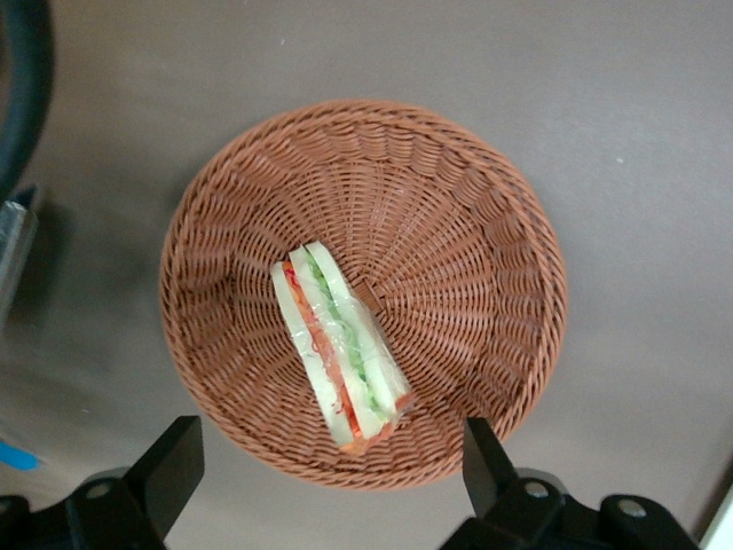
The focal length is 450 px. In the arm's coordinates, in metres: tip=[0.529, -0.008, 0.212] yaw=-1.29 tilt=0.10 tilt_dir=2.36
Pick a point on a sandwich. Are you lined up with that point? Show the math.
Sandwich: pixel (340, 343)
Spot straight below the gripper: (371, 306)
Gap right in the image ≈ -0.017 m
Gap up in the image ≈ -0.015 m
Image right, in the arm's axes = (cos(yaw), sin(yaw)) = (cos(-1.29), sin(-1.29)) = (0.277, -0.961)
Image up, in the arm's axes = (-sin(yaw), cos(yaw)) = (0.961, 0.277)
Move = gap right × image right + gap up × image up = -0.017 × (0.277, -0.961) + (-0.015) × (0.961, 0.277) = (-0.019, 0.012) m
Goal = tip + move = (0.529, -0.008) + (-0.019, 0.012) = (0.510, 0.004) m
Length of the move = √((-0.019)² + 0.012²) = 0.022 m
Lined up (within 0.02 m)? 0.022 ≥ 0.02, so no
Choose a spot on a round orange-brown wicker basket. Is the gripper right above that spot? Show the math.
Round orange-brown wicker basket: pixel (481, 229)
Spot straight below the gripper: (371, 306)
Gap right in the image ≈ 0.082 m
Gap up in the image ≈ 0.050 m
Image right, in the arm's axes = (cos(yaw), sin(yaw)) = (cos(-1.29), sin(-1.29)) = (0.277, -0.961)
Image up, in the arm's axes = (-sin(yaw), cos(yaw)) = (0.961, 0.277)
Move = gap right × image right + gap up × image up = 0.082 × (0.277, -0.961) + 0.050 × (0.961, 0.277) = (0.071, -0.065) m
Goal = tip + move = (0.529, -0.008) + (0.071, -0.065) = (0.600, -0.073) m
Length of the move = √(0.071² + (-0.065)²) = 0.096 m
Lined up (within 0.02 m)? 0.096 ≥ 0.02, so no
